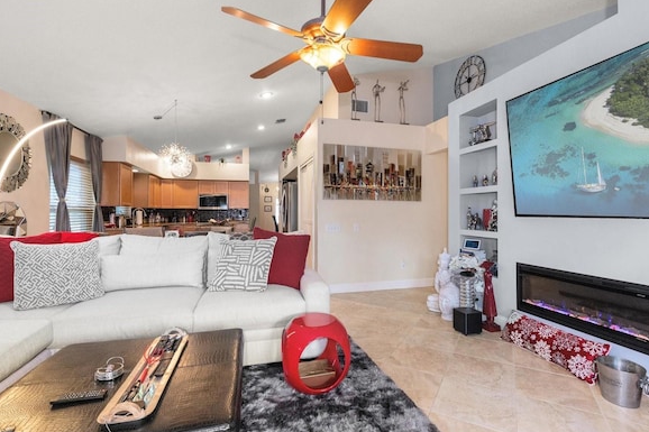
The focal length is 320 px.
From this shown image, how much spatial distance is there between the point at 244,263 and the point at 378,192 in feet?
8.93

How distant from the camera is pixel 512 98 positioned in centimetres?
295

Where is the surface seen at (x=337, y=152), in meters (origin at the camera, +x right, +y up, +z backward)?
(0.19, 0.92, -4.63)

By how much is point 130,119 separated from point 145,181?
2884 millimetres

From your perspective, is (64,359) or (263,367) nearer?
(64,359)

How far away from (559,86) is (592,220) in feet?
3.42

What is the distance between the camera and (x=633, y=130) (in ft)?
6.45

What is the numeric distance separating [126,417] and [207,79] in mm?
3915

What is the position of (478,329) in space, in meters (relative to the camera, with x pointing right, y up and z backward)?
(1.46, -1.07, -3.00)

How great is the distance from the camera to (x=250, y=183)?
39.8ft

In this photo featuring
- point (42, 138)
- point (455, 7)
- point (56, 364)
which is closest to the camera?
point (56, 364)

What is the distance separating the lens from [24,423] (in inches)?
42.9

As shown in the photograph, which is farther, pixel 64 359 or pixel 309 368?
pixel 309 368

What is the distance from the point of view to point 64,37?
2.82 m

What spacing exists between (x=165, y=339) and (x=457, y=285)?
9.40 ft

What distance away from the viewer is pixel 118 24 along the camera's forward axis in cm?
275

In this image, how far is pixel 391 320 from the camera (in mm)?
3438

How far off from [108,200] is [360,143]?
4631 mm

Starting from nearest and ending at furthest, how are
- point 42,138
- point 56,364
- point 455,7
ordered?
point 56,364 < point 455,7 < point 42,138

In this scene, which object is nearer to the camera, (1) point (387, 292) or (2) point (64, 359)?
(2) point (64, 359)

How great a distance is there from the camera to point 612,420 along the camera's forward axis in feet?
5.69

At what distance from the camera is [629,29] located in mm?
2097

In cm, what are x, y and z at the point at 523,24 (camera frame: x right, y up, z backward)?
(223, 215, -354)
